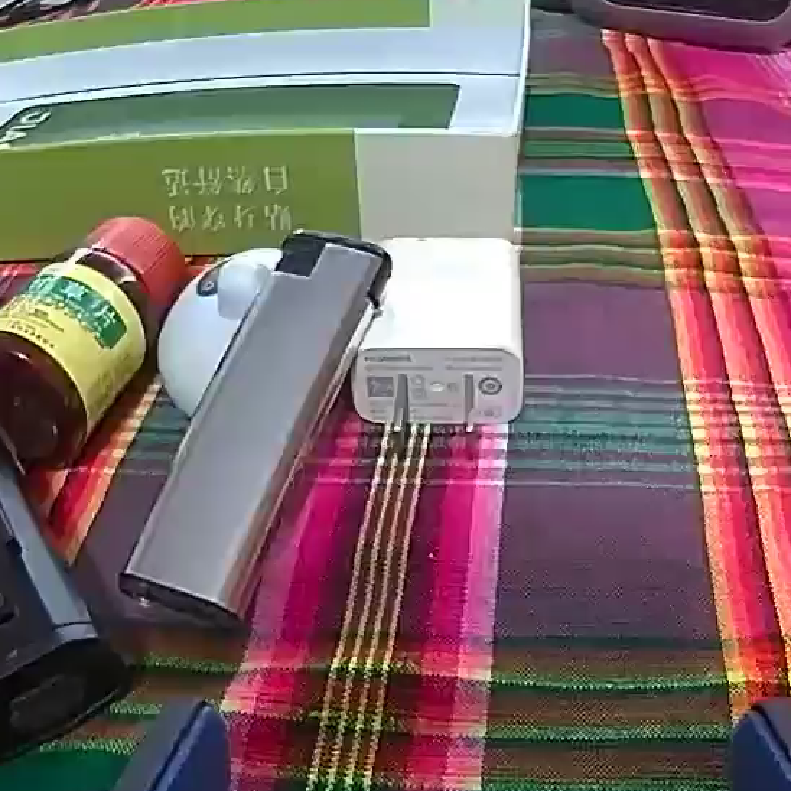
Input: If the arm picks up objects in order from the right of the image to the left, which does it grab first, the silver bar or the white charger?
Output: the white charger
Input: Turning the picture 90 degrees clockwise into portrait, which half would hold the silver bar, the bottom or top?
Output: top
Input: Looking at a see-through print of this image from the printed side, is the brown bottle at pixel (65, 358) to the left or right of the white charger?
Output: left
